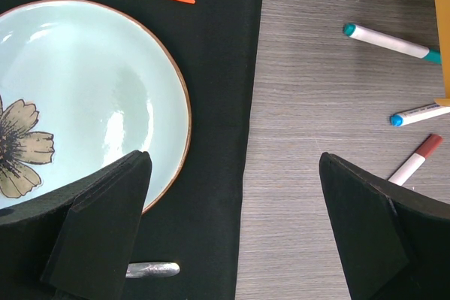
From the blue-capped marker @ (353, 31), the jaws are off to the left as seen in the photo.
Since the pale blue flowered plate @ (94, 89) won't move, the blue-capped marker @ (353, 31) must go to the left in the image to meet it.
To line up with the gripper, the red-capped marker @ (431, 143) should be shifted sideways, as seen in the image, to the left.
